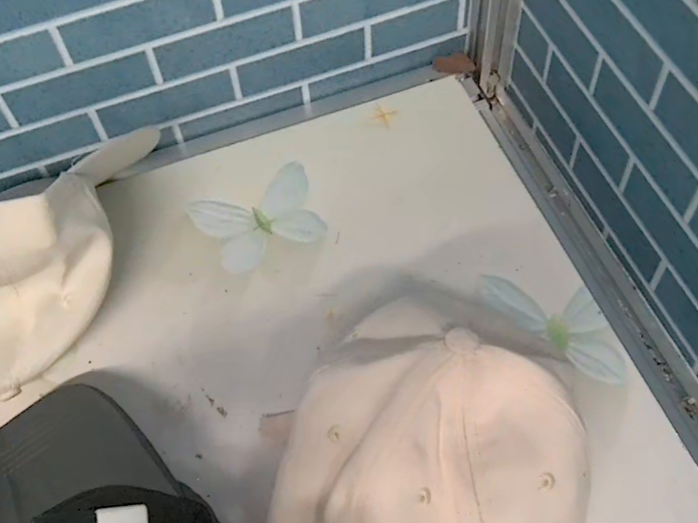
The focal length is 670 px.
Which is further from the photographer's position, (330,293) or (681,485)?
(330,293)

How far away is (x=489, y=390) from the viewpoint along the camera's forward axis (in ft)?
1.176

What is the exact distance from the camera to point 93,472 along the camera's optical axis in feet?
1.419

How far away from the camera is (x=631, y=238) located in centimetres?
56.1

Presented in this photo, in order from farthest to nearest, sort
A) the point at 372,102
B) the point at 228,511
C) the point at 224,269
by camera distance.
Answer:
1. the point at 372,102
2. the point at 224,269
3. the point at 228,511

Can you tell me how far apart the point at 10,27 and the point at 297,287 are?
0.288 meters

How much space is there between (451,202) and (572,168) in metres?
0.127

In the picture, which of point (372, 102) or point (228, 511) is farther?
point (372, 102)

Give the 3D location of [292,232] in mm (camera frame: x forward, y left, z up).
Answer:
(557, 48, 21)

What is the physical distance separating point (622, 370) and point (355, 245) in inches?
8.30

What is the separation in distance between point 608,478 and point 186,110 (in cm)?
44.5

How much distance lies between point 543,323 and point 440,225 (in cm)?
10.8

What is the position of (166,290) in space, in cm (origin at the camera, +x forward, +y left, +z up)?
(53.1, 14.7, -2.2)

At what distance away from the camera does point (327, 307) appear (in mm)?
520

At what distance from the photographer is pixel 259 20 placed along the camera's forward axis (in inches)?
22.57

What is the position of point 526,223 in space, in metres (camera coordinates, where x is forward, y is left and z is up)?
(0.556, -0.140, 0.028)

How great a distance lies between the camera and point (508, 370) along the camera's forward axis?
36.1cm

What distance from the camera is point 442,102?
2.065 ft

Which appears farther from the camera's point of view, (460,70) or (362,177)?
(460,70)

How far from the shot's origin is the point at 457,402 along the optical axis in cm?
36.0

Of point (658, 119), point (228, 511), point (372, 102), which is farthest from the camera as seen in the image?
point (372, 102)

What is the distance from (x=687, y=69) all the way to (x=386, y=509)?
321 mm

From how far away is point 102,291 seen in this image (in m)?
0.466
